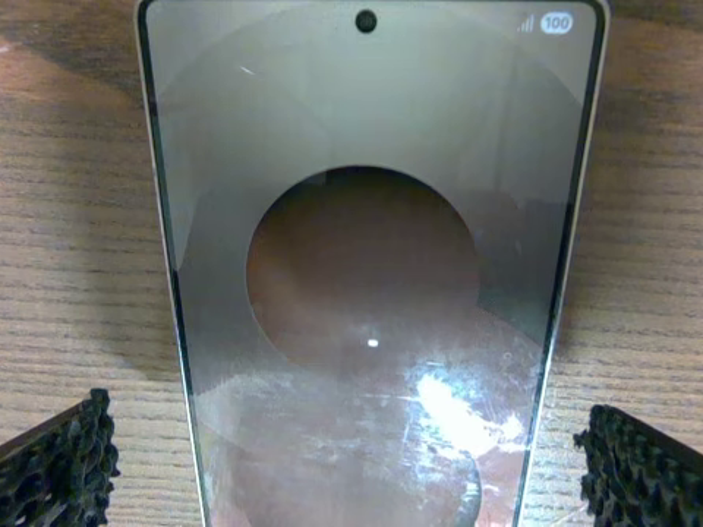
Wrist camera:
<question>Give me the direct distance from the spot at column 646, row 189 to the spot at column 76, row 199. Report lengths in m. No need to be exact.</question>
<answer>0.12 meters</answer>
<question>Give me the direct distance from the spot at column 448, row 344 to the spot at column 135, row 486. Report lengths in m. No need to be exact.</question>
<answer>0.09 meters</answer>
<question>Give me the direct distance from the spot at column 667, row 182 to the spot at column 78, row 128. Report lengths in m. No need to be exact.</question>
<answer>0.12 meters</answer>
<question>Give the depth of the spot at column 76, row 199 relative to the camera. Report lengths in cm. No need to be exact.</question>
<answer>10 centimeters</answer>
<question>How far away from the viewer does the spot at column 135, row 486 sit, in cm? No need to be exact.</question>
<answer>12 centimeters</answer>
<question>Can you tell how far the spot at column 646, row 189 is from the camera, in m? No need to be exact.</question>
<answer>0.09 meters</answer>
